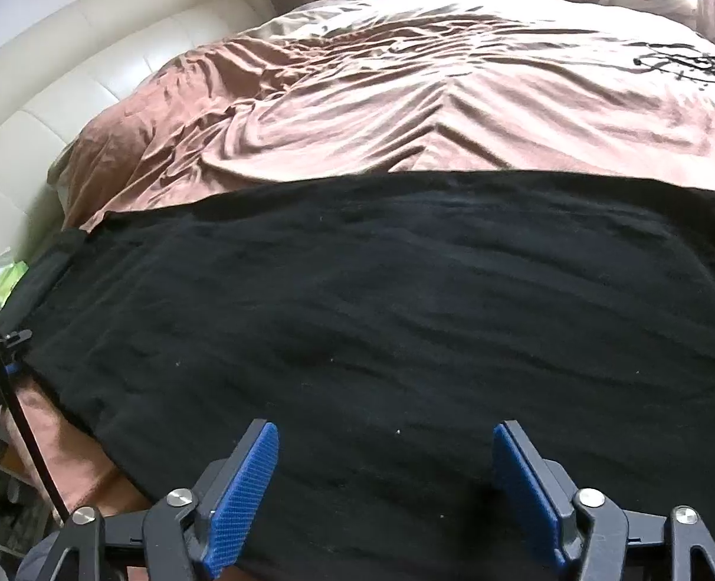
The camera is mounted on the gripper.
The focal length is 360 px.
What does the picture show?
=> It shows a gripper with two blue-padded jaws held open above a black cloth on a bed.
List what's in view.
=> Gripper jaws, black cloth, pinkish-brown bedding, pale padded headboard, dark cord
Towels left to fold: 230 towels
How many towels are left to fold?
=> 230 towels
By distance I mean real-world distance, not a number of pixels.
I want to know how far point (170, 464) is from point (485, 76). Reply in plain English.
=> Somewhere around 45.7 centimetres.
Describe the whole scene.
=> A large black cloth is spread over a bed with wrinkled pinkish-brown bedding. A pale padded surface runs along the upper left, and a dark tangled cord-like item lies at the upper right. Two gripper jaws with blue pads reach in from the bottom.
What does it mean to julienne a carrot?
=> Cut it into thin strips
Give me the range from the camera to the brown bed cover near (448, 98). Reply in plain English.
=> The depth is 35.2 centimetres.
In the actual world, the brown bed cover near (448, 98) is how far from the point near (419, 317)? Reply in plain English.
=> I'd say 29.4 centimetres.
